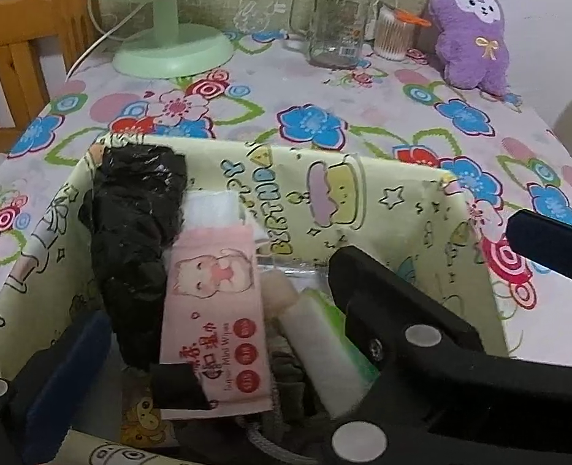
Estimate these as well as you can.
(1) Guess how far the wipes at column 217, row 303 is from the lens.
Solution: Estimated at 5.9 in.
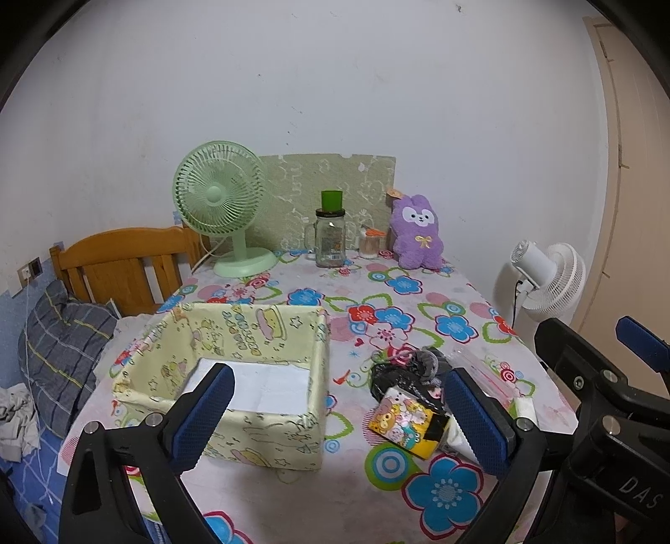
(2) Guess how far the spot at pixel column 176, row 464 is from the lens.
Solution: Estimated at 2.1 in.
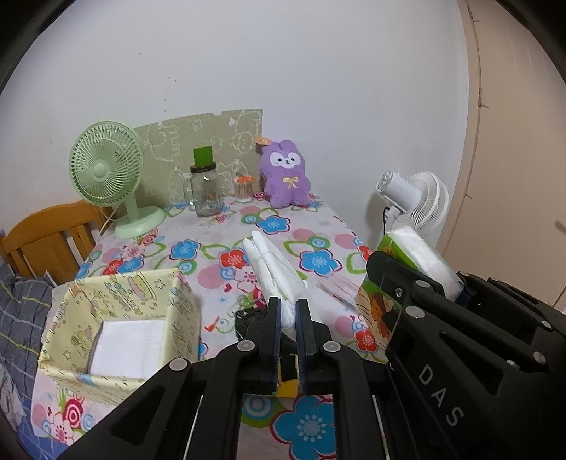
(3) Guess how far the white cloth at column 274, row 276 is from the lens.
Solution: Estimated at 5.4 in.
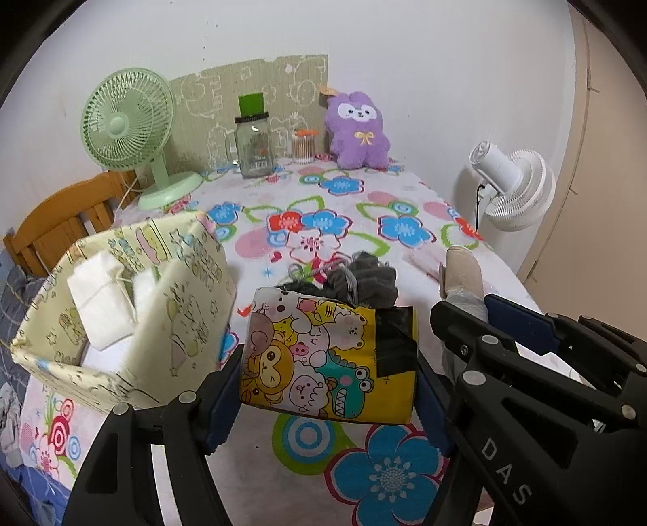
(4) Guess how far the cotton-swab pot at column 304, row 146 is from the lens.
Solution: Estimated at 20.4 in.
